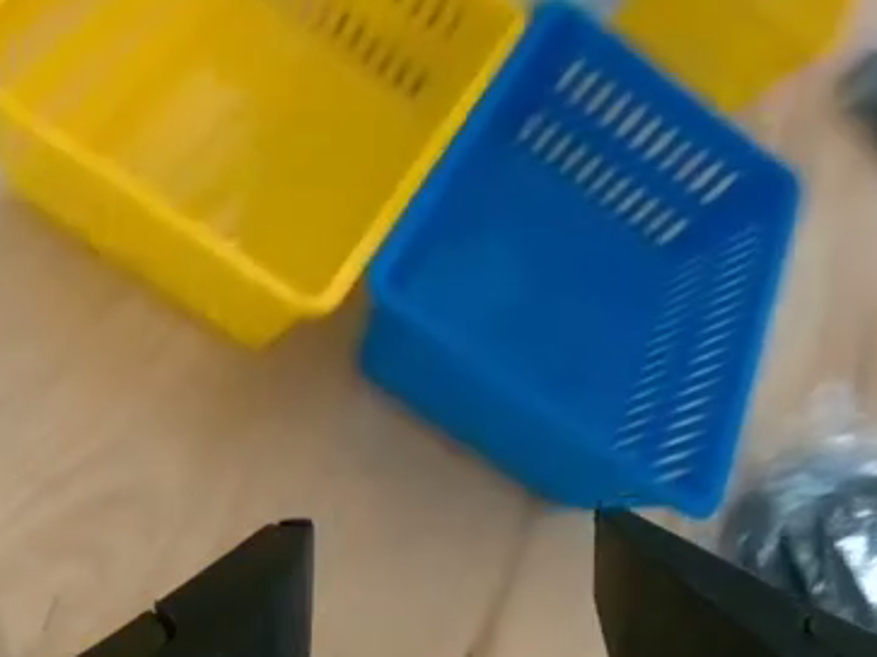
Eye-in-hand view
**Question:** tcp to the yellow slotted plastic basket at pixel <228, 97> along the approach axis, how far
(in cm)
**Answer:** around 19.3 cm

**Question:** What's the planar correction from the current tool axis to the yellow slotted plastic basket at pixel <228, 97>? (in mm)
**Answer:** left by 62 mm / up by 62 mm

